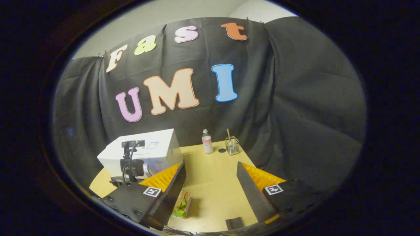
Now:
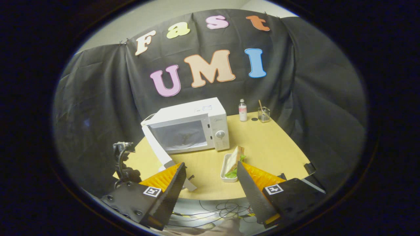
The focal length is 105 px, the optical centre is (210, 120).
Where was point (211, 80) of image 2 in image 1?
[171, 107]
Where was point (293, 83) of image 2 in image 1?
[271, 104]
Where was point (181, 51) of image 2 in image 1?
[143, 72]
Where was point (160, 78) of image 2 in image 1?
[124, 101]
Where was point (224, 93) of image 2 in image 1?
[188, 121]
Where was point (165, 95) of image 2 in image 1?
[129, 120]
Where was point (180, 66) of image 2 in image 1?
[141, 89]
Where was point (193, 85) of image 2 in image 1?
[153, 112]
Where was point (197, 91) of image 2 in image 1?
[159, 119]
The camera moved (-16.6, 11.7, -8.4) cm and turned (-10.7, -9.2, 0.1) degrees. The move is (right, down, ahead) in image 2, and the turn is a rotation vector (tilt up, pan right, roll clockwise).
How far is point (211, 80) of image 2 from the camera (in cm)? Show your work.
Match in image 1: (171, 107)
Lens distortion: too large to triangulate
Estimated depth ≈ 77.0 cm
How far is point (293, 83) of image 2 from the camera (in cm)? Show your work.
Match in image 1: (271, 104)
Lens distortion: too large to triangulate
Estimated depth ≈ 67.3 cm
